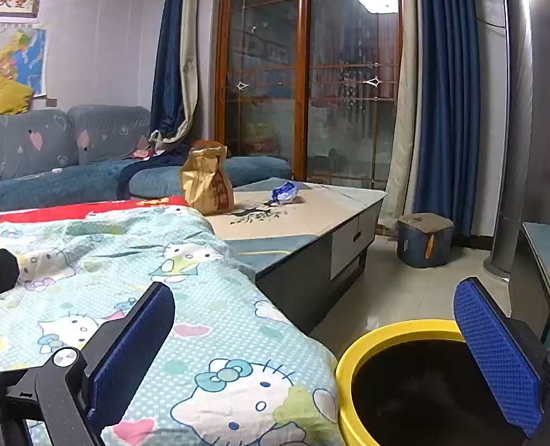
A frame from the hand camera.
Work out how much farther the small blue stool @ (x=423, y=240) lies from the camera than the tall silver air conditioner @ (x=530, y=106) does. Use meters. Leave out the unit. -> 0.44
Work out how much farther the blue wrapper @ (x=282, y=191) lies from the camera than the brown paper bag @ (x=207, y=179) does. Use meters. Leave out the unit. -> 0.23
Work out how much farther the spot at (x=298, y=18) lies from the camera than the spot at (x=271, y=236) does. Use meters. Leave out the unit. -> 1.32
Work out how much farther the spot at (x=464, y=180) lies from the camera than the spot at (x=239, y=292) does. Use meters. Leave out the unit. -> 1.43
Work out how much farther the spot at (x=420, y=301) lies from the camera than the spot at (x=131, y=242) does. Use meters. Leave out the unit. -> 0.94
What's the range from the camera to the yellow-rimmed trash bin @ (x=398, y=335) (meters)? Leave out the unit. -> 0.38
In this picture, how far from the camera is the spot at (x=88, y=163) (meters)? Leave out the unit. -> 2.61
